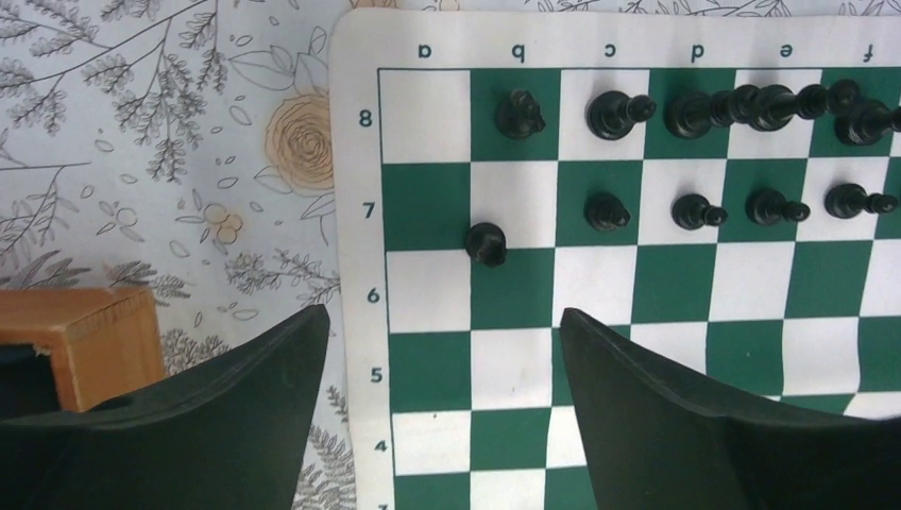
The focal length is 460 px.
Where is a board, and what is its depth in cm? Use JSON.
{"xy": [680, 283], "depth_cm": 20.6}
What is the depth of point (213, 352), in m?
0.20
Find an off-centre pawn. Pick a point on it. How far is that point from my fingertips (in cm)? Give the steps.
Where the fingertips would meet: at (445, 317), depth ≈ 14.9 cm
Off-centre pawn: at (488, 243), depth ≈ 18.7 cm
Forward = object depth − fingertip depth = 18.7 − 14.9 = 3.8 cm
Right of the fingertips ≈ 1.7 cm
Down from the fingertips ≈ -2.5 cm
Total distance = √(forward² + right² + down²) = √(3.8² + 1.7² + (-2.5)²) = 4.9 cm
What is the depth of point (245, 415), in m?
0.09
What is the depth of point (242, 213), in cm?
19.1
